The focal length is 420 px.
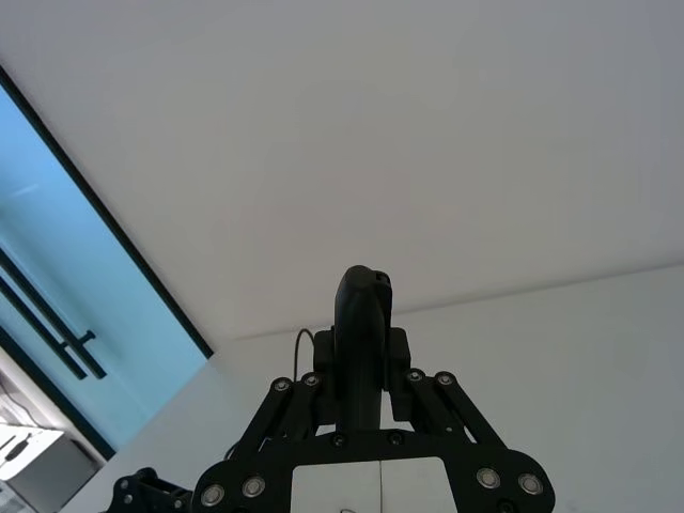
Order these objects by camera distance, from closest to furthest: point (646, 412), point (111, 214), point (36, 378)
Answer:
point (646, 412) < point (111, 214) < point (36, 378)

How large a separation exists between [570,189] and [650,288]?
0.140 metres

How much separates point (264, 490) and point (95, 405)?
1.468 metres

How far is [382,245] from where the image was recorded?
630 millimetres

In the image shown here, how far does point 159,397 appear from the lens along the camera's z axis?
111.8 cm

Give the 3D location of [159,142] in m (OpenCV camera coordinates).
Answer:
(-0.292, -0.180, 0.661)

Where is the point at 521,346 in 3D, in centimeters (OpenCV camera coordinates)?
(20.0, 10.2, 47.2)

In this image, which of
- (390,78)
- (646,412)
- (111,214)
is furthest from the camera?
(111,214)

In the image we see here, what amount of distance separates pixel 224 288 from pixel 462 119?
1.728ft

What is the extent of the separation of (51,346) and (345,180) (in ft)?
3.392

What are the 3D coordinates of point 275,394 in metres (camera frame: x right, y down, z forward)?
(-0.023, 0.046, 0.140)

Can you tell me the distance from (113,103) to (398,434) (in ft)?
2.336

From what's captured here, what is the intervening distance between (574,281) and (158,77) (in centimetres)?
64.5

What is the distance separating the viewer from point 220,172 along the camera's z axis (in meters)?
0.656

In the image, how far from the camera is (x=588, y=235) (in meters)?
0.520

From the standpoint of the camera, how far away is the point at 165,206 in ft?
2.408

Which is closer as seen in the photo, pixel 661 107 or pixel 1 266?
pixel 661 107

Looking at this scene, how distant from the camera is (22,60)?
26.06 inches

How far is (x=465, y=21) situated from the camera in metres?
0.445

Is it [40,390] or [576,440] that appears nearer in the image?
[576,440]

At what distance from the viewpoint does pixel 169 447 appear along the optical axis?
612mm

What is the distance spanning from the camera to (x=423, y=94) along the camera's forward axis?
1.633 ft
